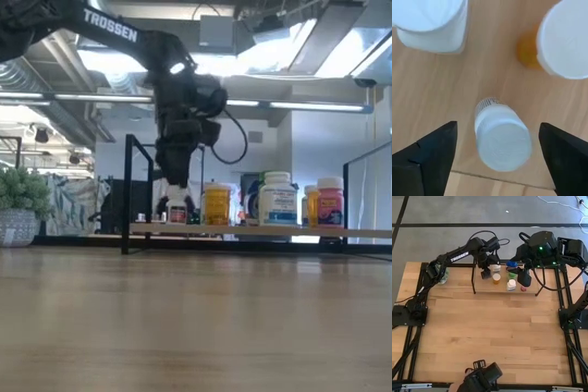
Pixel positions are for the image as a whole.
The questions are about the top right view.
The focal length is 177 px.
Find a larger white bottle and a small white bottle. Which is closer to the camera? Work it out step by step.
Larger white bottle: pixel (425, 24), depth ≈ 8.2 cm
Small white bottle: pixel (502, 140), depth ≈ 10.8 cm
Compare the depths: 8.2 < 10.8
Closer: larger white bottle
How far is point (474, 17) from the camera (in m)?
0.152
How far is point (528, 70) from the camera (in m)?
0.167
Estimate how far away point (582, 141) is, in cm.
7.8
